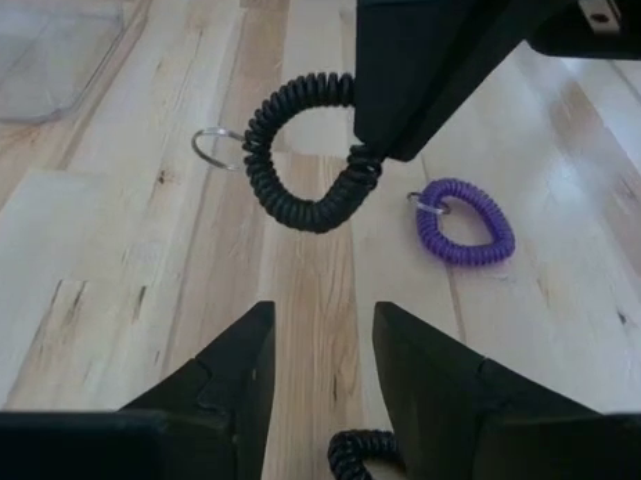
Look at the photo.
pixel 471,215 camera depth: 24.2 cm.
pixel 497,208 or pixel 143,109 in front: Pixel 497,208.
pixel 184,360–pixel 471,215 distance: 16.1 cm.
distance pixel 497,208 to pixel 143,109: 21.5 cm.
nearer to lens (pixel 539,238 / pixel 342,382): Pixel 342,382.
